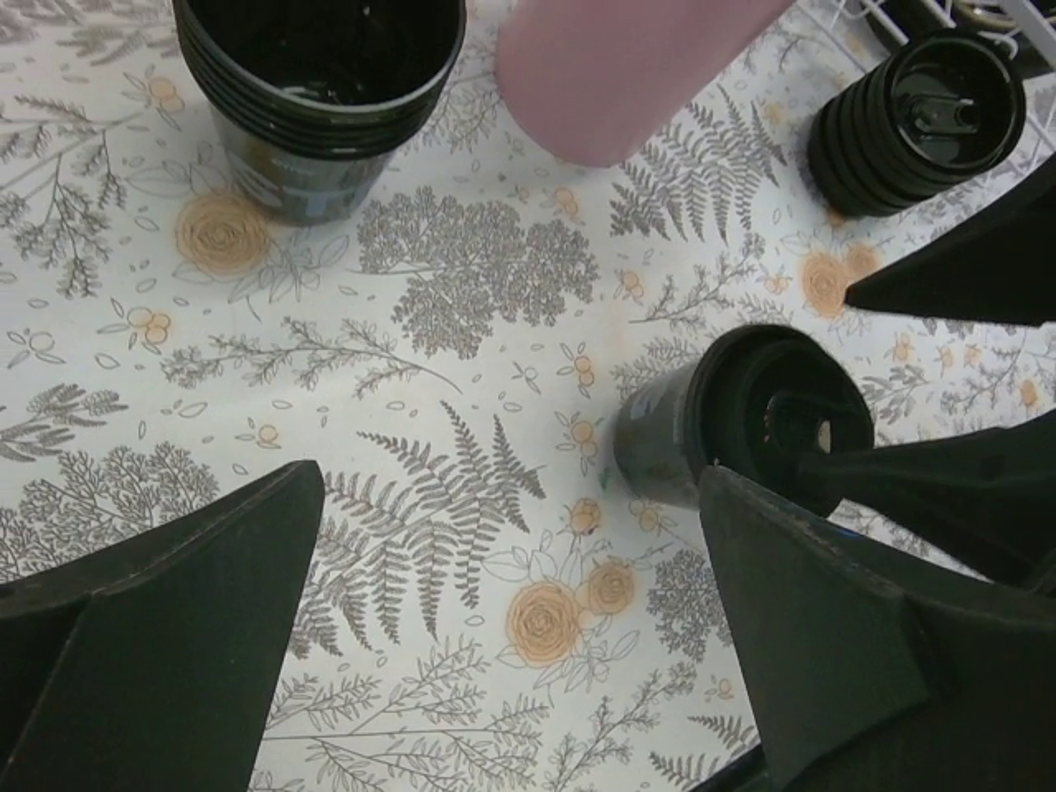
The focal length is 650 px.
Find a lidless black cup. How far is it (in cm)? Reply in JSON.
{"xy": [764, 400], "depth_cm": 25.8}
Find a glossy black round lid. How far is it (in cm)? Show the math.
Pixel: (954, 91)
Endpoints: (911, 45), (999, 156)
Apparent size = √((999 - 911)² + (156 - 45)²) = 142 px
Physical size ≈ 8.4 cm
Distance from the camera = focal length × physical size / apparent size = 650 × 8.4 / 142 = 38.5 cm
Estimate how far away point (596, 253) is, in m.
0.366
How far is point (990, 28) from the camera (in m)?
0.434
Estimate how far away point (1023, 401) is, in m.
0.492
